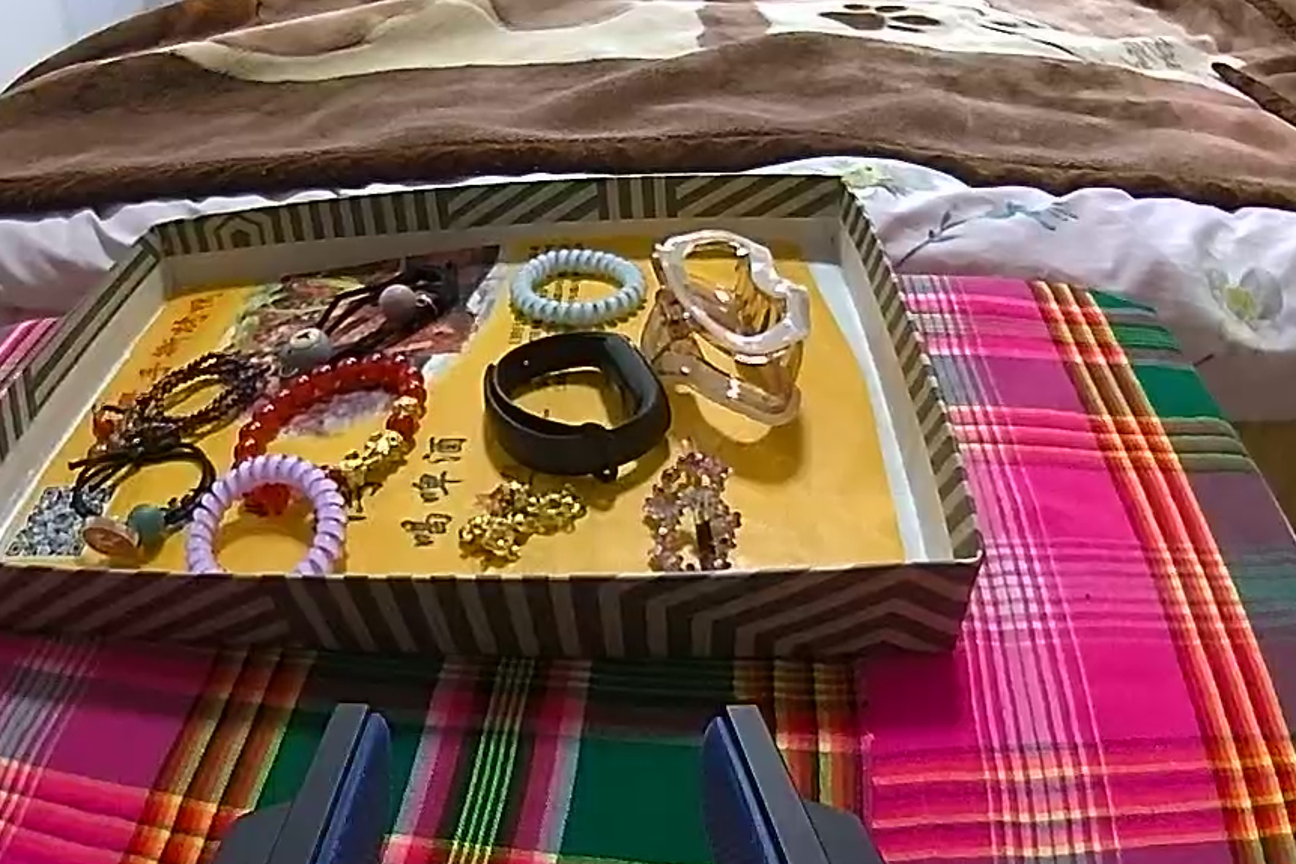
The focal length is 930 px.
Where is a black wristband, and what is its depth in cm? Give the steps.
Pixel: (542, 445)
Opposite edges: (484, 404), (668, 404)
Apparent size = 668 - 484 = 184 px
Physical size ~ 5.8 cm
Depth = focal length * physical size / apparent size = 930 * 5.8 / 184 = 29.3 cm
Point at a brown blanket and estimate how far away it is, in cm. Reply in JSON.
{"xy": [1075, 44], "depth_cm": 82.4}
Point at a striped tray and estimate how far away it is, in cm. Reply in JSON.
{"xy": [859, 607], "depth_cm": 21.2}
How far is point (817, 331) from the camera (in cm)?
33.6
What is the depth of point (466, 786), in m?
0.21
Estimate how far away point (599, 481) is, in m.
0.28
